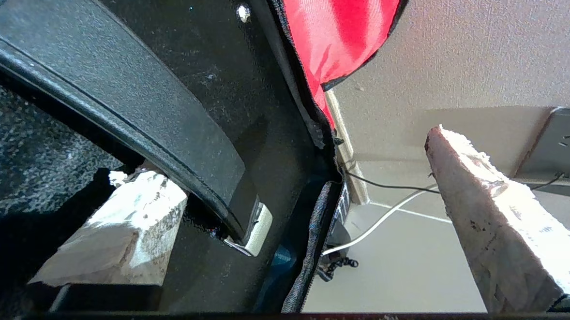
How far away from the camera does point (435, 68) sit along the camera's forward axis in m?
0.366

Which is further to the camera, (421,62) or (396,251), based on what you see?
(396,251)

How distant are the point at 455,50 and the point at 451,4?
2.19 inches

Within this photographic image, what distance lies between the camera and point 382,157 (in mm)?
592

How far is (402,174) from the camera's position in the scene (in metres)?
0.604

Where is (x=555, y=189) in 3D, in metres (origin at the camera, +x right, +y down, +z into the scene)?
(0.383, 0.042, 0.438)

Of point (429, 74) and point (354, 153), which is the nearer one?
point (429, 74)

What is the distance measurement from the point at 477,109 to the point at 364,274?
1.470 ft

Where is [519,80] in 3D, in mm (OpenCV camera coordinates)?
(250, -85, 328)

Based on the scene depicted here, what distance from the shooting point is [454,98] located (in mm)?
390

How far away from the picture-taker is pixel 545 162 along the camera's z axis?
15.94 inches

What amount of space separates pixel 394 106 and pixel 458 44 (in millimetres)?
137

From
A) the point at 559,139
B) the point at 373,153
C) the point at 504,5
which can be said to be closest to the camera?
the point at 504,5

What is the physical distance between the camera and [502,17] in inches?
11.19

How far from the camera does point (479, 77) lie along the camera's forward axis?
0.348 metres

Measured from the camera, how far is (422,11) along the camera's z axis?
0.317m

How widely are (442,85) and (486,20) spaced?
0.328 feet

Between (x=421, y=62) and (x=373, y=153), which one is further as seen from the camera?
(x=373, y=153)

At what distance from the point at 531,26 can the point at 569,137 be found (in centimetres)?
16.3

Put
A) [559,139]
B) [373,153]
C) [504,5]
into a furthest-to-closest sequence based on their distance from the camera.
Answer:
[373,153] > [559,139] > [504,5]

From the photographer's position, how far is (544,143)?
14.99 inches

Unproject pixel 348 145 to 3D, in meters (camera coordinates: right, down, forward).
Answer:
(0.120, -0.028, 0.591)

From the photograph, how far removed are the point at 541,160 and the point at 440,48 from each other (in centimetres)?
21.7
